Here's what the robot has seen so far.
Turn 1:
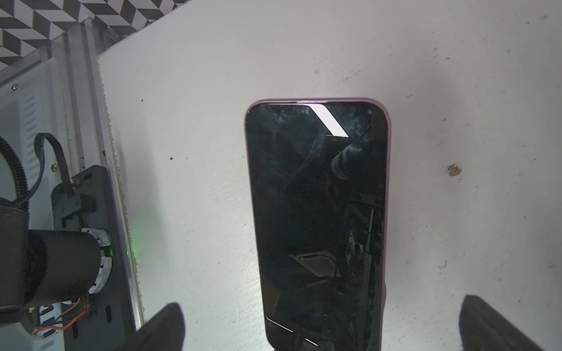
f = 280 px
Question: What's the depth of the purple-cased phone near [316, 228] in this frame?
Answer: Approx. 14.1 cm.

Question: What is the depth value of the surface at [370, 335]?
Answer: Approx. 15.0 cm.

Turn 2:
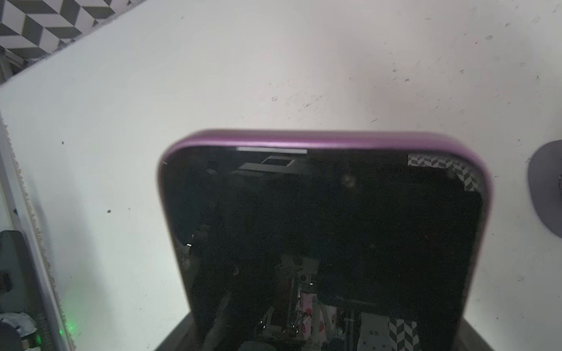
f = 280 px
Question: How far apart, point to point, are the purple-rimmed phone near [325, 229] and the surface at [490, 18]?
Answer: Approx. 31.2 cm.

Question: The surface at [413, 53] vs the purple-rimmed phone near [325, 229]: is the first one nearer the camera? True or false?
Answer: False.

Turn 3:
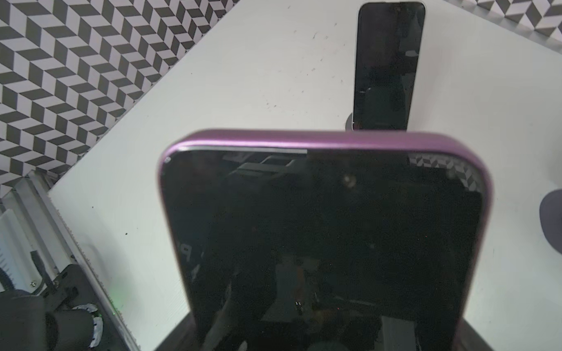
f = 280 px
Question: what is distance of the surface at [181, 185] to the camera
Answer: Approx. 6.5 cm.

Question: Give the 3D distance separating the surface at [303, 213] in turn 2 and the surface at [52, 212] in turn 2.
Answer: Approx. 32.3 cm.

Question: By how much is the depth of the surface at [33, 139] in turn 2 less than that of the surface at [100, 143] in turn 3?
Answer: 24.0 cm.

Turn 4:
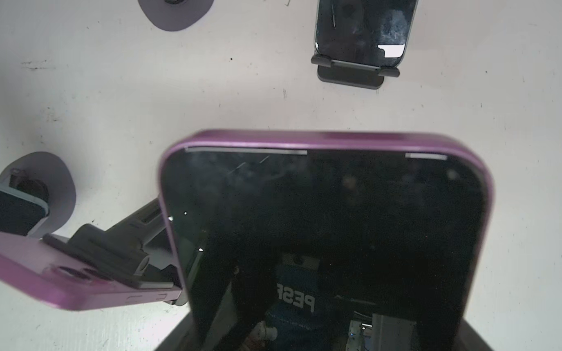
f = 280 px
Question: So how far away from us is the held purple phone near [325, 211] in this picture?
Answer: Approx. 6.2 cm.

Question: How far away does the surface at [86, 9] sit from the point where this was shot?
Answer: Approx. 32.3 cm.

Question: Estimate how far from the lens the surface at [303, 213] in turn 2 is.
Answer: Approx. 6.2 cm.

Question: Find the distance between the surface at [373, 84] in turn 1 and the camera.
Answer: Approx. 26.4 cm.

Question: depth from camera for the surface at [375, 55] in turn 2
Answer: Approx. 25.9 cm.

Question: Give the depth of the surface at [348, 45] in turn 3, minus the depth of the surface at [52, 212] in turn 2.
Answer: 17.1 cm.

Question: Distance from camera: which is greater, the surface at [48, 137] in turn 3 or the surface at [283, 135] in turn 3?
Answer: The surface at [48, 137] in turn 3.

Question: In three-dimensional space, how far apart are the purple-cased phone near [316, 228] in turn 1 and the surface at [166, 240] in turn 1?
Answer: Approx. 21.9 cm.

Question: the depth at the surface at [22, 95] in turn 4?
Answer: Approx. 32.8 cm.

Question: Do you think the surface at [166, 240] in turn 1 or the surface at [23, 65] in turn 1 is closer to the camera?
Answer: The surface at [166, 240] in turn 1.

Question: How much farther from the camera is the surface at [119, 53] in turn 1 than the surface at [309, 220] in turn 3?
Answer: 32.6 cm.

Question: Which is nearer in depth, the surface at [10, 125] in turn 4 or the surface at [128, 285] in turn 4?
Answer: The surface at [128, 285] in turn 4.

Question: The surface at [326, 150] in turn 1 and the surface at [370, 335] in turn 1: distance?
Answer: Approx. 10.0 cm.

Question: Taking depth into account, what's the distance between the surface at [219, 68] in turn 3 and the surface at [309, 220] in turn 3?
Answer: Approx. 52.2 cm.

